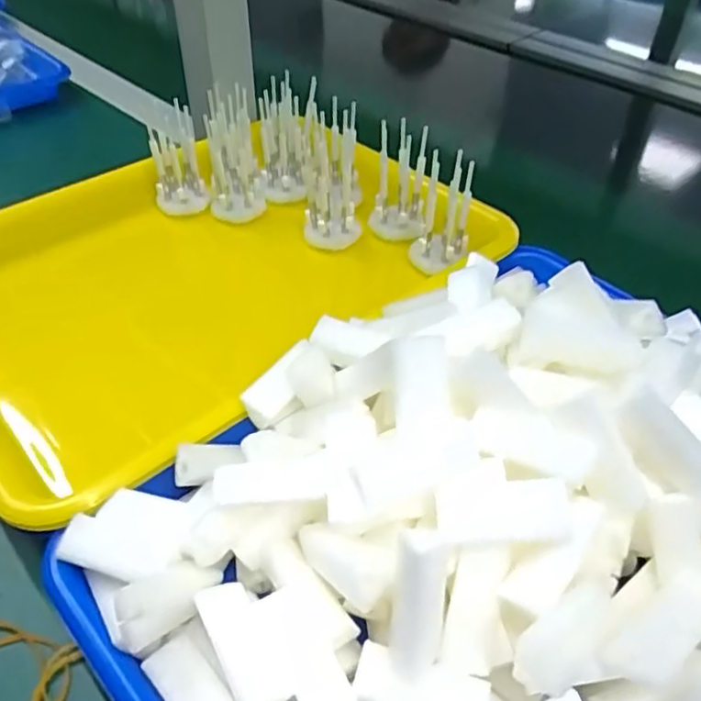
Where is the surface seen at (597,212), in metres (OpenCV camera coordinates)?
(0.565, -0.315, 1.491)

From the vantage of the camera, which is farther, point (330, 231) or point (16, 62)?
point (16, 62)

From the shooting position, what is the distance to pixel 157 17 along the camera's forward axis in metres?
2.32

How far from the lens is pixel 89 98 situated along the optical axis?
2.098 ft

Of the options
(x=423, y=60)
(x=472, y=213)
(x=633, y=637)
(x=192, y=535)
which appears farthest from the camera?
(x=423, y=60)

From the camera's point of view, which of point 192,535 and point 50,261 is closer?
point 192,535

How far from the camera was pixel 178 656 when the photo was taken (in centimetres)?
23.5

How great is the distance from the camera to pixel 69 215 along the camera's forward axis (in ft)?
1.48

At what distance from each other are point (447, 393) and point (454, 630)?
0.09 metres

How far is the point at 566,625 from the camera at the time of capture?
21.4cm

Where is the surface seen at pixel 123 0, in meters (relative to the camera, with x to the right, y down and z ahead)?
(-0.779, -1.201, 2.240)

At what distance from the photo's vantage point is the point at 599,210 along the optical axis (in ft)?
4.89

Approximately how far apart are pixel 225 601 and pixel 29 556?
0.10 m

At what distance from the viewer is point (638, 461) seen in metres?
0.26

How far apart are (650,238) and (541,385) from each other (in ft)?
4.33

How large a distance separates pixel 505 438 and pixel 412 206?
0.789 ft

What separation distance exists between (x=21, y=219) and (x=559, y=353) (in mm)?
357

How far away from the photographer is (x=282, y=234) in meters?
0.48

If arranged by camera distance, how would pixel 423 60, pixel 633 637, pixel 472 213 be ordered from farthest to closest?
pixel 423 60, pixel 472 213, pixel 633 637

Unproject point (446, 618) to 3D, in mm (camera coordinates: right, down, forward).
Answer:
(33, 93, 226)

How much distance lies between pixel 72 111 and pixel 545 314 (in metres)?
0.54

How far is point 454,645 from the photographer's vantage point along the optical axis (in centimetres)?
22.5

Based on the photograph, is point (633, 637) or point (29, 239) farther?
point (29, 239)
